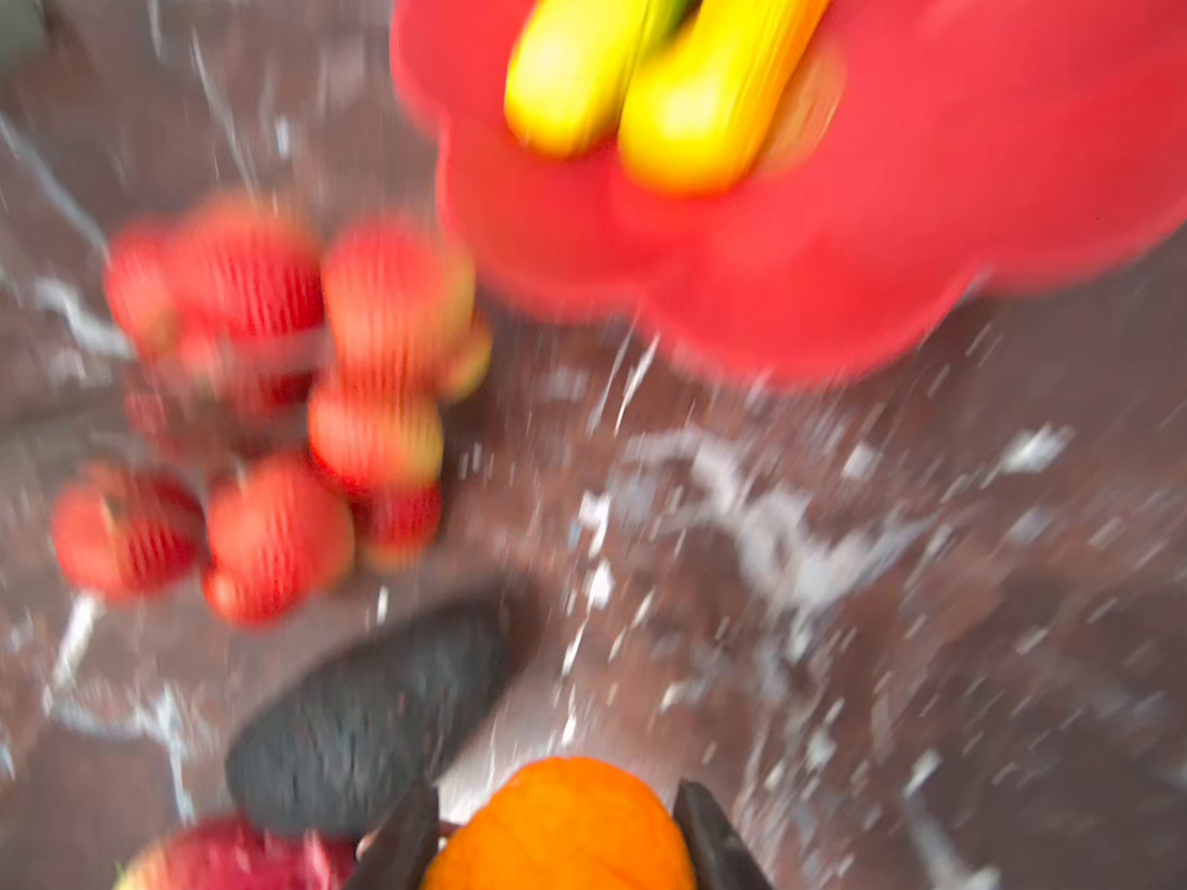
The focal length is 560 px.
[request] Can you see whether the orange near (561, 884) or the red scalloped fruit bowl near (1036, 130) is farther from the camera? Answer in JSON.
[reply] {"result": "red scalloped fruit bowl"}
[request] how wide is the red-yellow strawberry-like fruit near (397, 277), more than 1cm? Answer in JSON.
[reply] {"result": true}
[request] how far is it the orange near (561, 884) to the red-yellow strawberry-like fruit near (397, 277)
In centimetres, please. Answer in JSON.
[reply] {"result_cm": 11.8}
